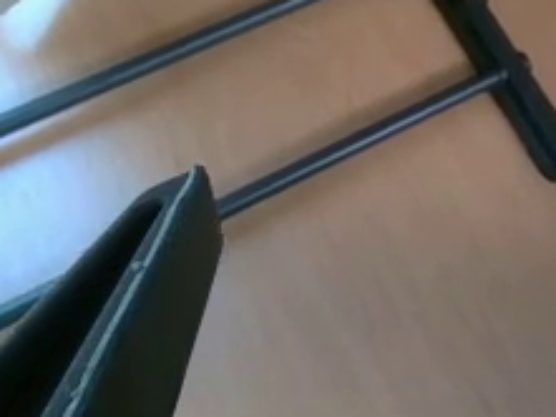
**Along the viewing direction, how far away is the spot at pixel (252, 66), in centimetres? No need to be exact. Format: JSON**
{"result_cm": 84}

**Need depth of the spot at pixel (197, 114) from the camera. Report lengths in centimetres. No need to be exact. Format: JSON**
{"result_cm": 83}

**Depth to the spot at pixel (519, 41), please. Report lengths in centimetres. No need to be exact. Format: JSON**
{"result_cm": 84}

